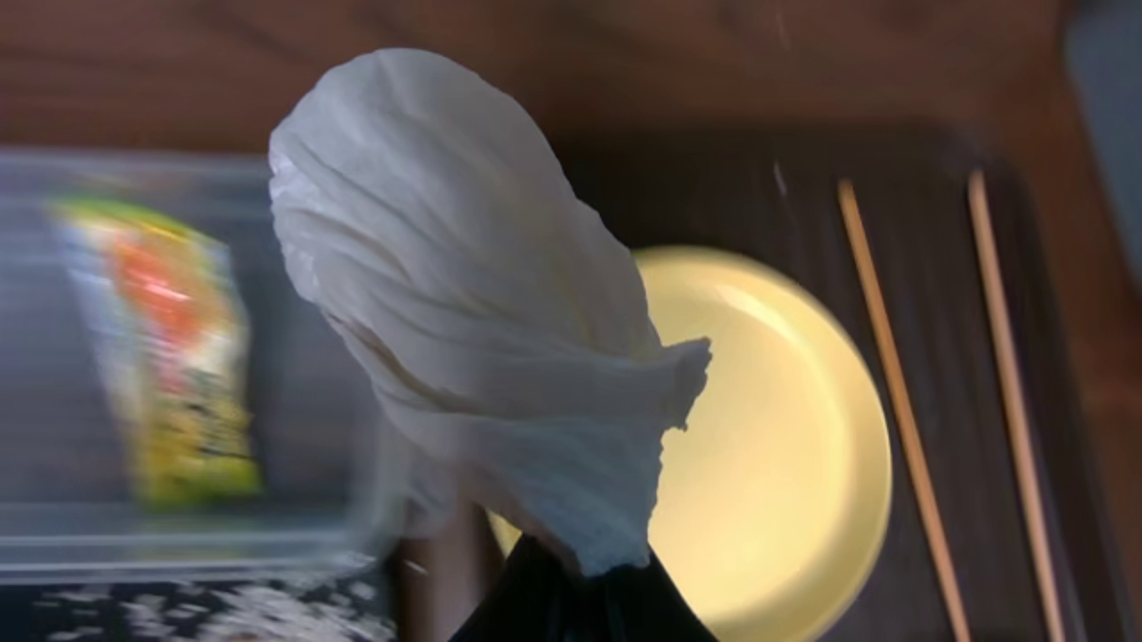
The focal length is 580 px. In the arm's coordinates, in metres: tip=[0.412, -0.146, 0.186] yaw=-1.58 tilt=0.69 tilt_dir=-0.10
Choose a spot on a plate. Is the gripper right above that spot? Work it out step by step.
Plate: pixel (775, 487)
Spot straight below the gripper: (540, 479)
Gap right in the picture ≈ 0.113 m
Gap up in the picture ≈ -0.003 m
Picture right, in the arm's axes = (cos(yaw), sin(yaw)) = (cos(-1.58), sin(-1.58)) = (-0.009, -1.000)
Picture up, in the arm's axes = (-sin(yaw), cos(yaw)) = (1.000, -0.009)
Move = gap right × picture right + gap up × picture up = 0.113 × (-0.009, -1.000) + (-0.003) × (1.000, -0.009) = (-0.004, -0.113) m
Goal = tip + move = (0.412, -0.146) + (-0.004, -0.113) = (0.408, -0.259) m
Length of the move = √((-0.004)² + (-0.113)²) = 0.113 m
Lined up (within 0.02 m)? 0.113 ≥ 0.02, so no
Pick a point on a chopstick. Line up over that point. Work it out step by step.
Chopstick: pixel (859, 241)
Spot straight below the gripper: (540, 479)
Gap right in the picture ≈ 0.166 m
Gap up in the picture ≈ 0.125 m
Picture right, in the arm's axes = (cos(yaw), sin(yaw)) = (cos(-1.58), sin(-1.58)) = (-0.009, -1.000)
Picture up, in the arm's axes = (-sin(yaw), cos(yaw)) = (1.000, -0.009)
Move = gap right × picture right + gap up × picture up = 0.166 × (-0.009, -1.000) + 0.125 × (1.000, -0.009) = (0.124, -0.167) m
Goal = tip + move = (0.412, -0.146) + (0.124, -0.167) = (0.536, -0.313) m
Length of the move = √(0.124² + (-0.167)²) = 0.208 m
Lined up before the move (within 0.02 m)? 0.208 ≥ 0.02, so no
